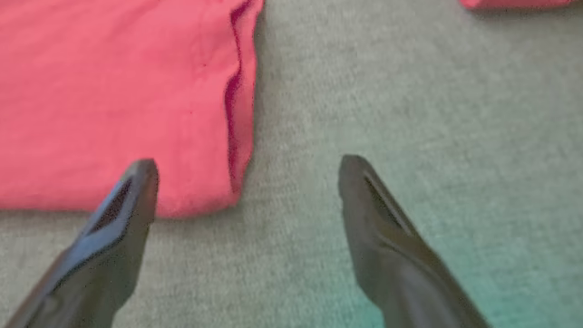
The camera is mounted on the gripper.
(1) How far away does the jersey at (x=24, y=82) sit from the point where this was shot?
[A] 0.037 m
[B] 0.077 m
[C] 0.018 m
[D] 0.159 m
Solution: D
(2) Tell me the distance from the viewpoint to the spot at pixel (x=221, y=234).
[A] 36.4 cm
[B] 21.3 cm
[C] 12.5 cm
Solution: C
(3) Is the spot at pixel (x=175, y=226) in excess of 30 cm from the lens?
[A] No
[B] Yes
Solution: A
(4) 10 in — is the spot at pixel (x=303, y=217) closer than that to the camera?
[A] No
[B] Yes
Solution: B
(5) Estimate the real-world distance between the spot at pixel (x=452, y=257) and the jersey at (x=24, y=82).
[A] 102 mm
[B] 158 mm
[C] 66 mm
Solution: B
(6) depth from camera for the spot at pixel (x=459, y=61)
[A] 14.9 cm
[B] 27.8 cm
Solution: A
